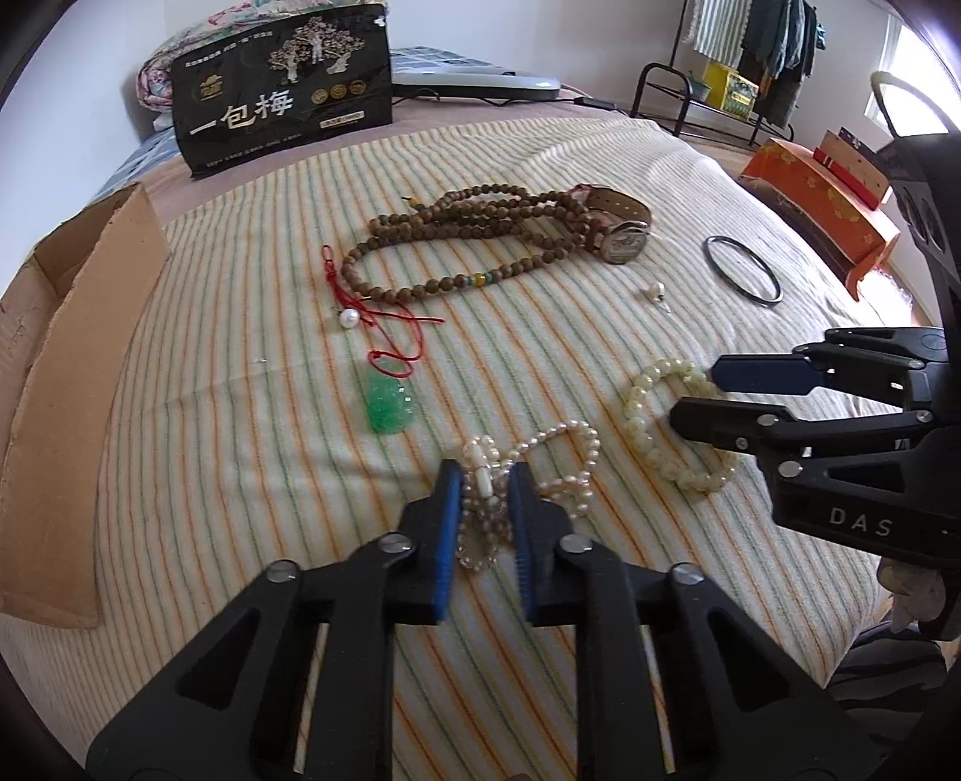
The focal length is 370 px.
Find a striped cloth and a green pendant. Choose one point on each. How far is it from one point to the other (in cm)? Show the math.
Striped cloth: pixel (241, 451), depth ≈ 11.9 cm
Green pendant: pixel (388, 394), depth ≈ 13.7 cm
Offset across the image ≈ 6.1 cm
Depth offset = 13.7 − 11.9 = 1.8 cm
Distance = √(offset across the image² + depth offset²) = √(6.1² + 1.8²) = 6.4 cm
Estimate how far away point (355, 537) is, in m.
0.108
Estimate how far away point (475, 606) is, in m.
0.099
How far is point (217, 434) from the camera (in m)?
0.121
